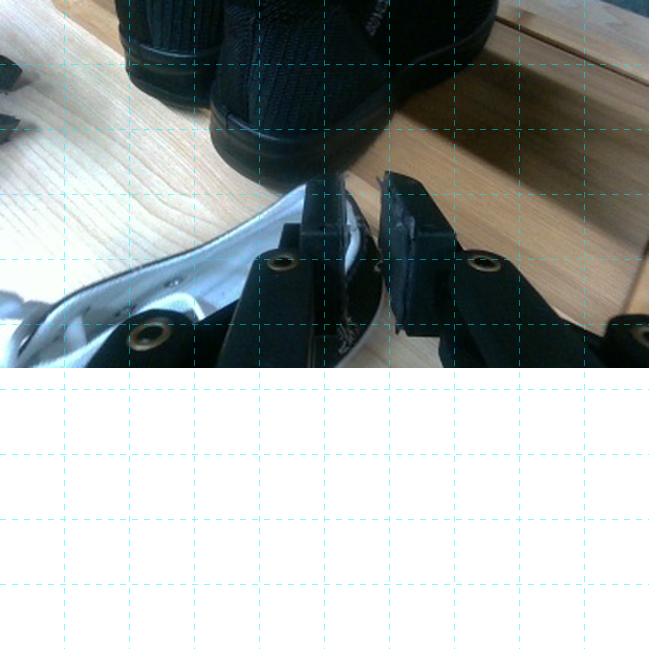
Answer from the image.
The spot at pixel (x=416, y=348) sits 180 mm from the camera.
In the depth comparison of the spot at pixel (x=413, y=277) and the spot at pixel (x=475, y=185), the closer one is the spot at pixel (x=413, y=277).
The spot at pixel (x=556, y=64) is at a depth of 272 mm.
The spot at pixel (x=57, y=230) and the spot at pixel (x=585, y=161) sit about 316 mm from each other.
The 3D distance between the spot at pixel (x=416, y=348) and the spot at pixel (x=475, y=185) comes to 99 mm.
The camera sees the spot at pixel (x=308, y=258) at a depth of 76 mm.
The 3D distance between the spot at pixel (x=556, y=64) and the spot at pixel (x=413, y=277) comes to 267 mm.
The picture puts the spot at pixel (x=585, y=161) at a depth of 230 mm.
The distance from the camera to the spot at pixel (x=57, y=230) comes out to 211 mm.
